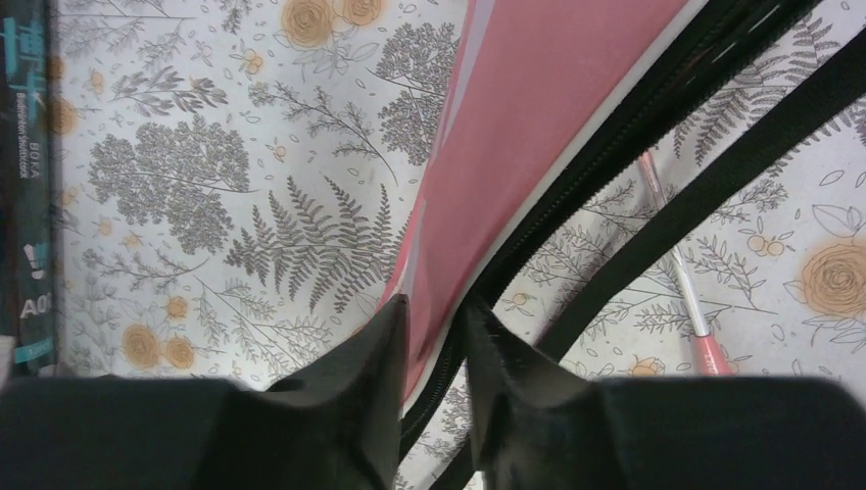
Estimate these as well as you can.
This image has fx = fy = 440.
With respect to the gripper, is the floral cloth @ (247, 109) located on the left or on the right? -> Left.
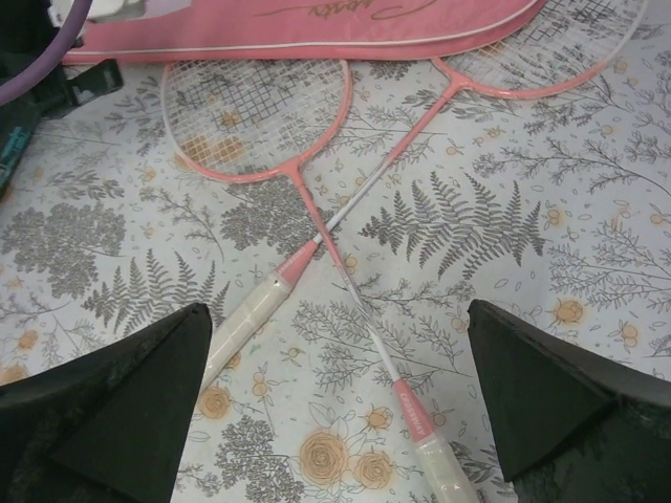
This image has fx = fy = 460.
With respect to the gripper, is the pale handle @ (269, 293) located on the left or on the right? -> Left.
